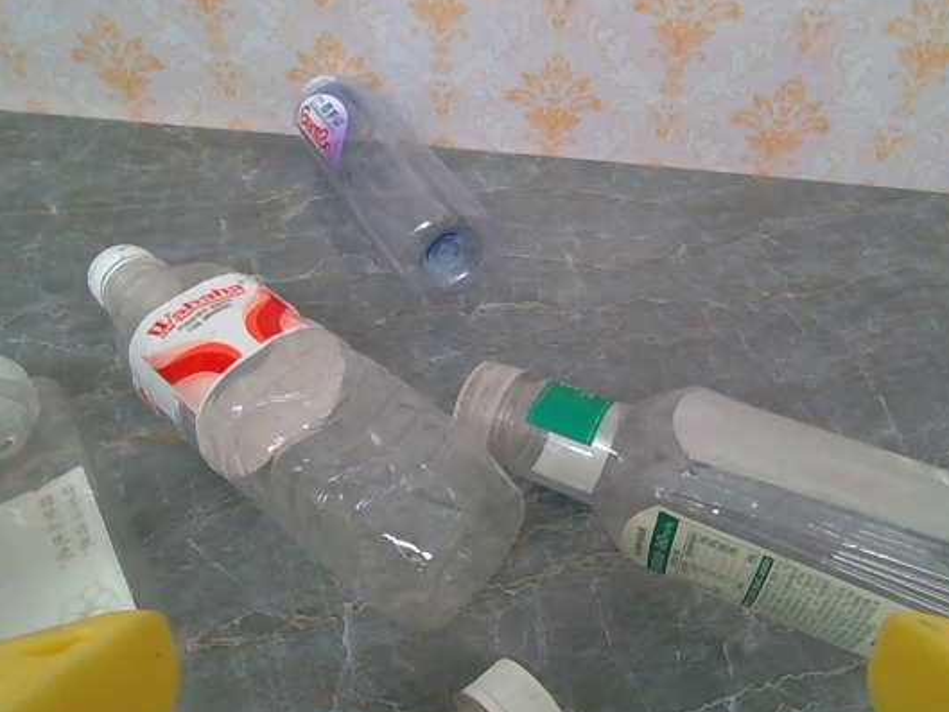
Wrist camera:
The left/right displacement of the blue-capped bottle at pixel (404, 198) relative to the tool tip is 6cm left.
The approach depth from the fingertips to the blue-capped bottle at pixel (404, 198) is about 28cm.
